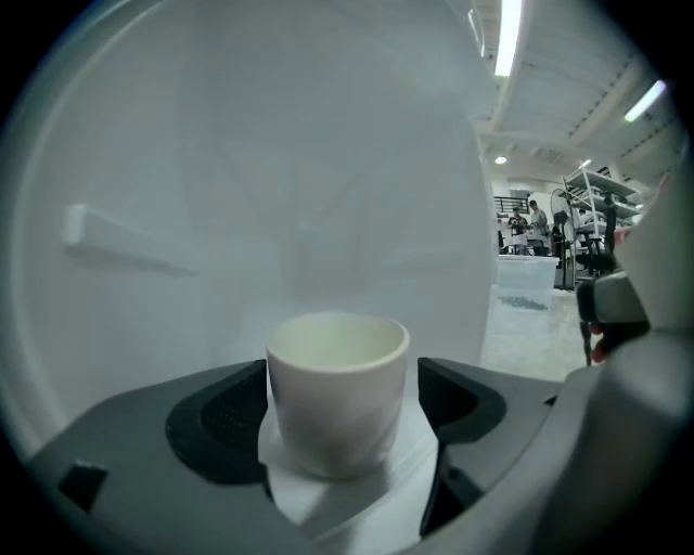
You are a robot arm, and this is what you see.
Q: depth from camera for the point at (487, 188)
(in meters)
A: approximately 0.114 meters
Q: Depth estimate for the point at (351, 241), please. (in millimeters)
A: approximately 202 millimeters
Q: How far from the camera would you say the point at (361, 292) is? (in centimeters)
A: approximately 20.7 centimeters
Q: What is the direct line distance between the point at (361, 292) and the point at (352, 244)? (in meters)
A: approximately 0.061 meters
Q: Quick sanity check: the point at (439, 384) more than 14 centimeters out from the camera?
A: nope
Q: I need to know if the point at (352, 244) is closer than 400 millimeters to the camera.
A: yep
